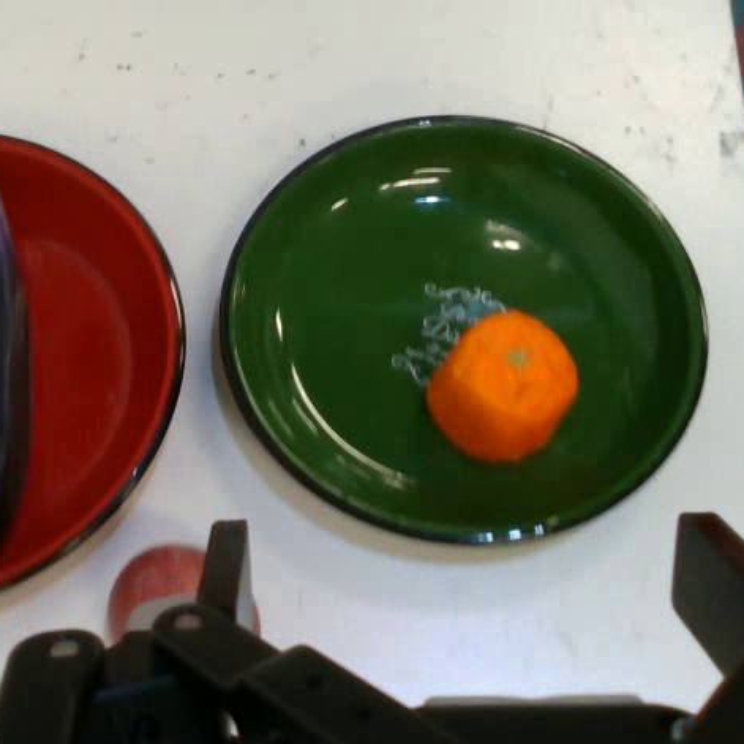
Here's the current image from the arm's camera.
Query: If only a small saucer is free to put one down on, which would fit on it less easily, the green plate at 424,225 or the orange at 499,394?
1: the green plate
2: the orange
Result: 1
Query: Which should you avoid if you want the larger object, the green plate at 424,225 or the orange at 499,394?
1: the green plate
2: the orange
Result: 2
